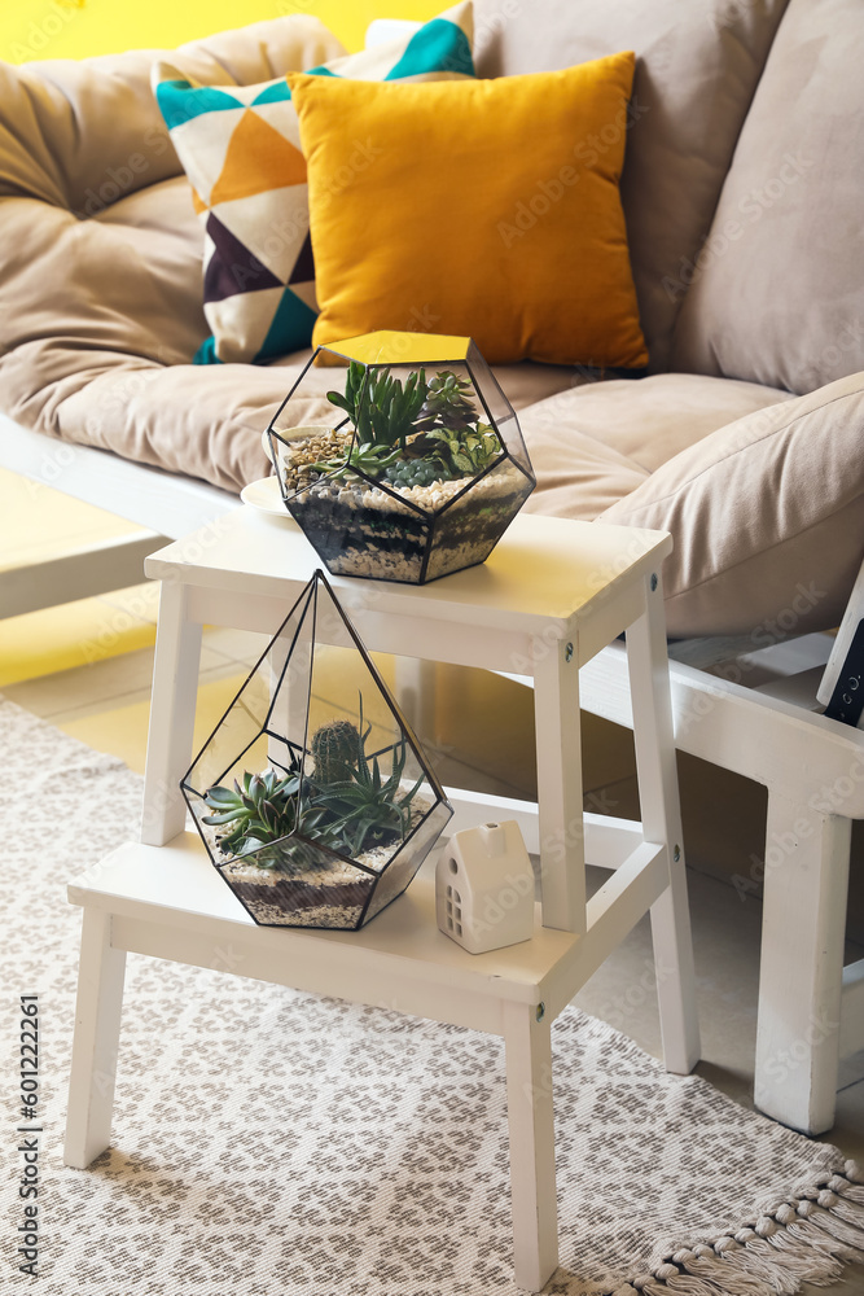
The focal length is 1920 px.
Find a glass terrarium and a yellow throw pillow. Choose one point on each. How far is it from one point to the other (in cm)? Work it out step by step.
Glass terrarium: pixel (316, 779), depth ≈ 155.5 cm
Yellow throw pillow: pixel (474, 211), depth ≈ 241.0 cm
Gap across the image ≈ 67.1 cm
Depth gap = 241.0 − 155.5 = 85.5 cm
Straight-line distance = √(gap across the image² + depth gap²) = √(67.1² + 85.5²) = 108.7 cm
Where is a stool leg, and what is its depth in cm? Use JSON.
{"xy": [662, 830], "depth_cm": 174.9}
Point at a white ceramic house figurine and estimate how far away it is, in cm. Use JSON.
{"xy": [486, 888], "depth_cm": 153.1}
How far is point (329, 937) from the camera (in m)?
1.565
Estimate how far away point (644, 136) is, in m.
2.505
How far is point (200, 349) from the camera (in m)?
2.643
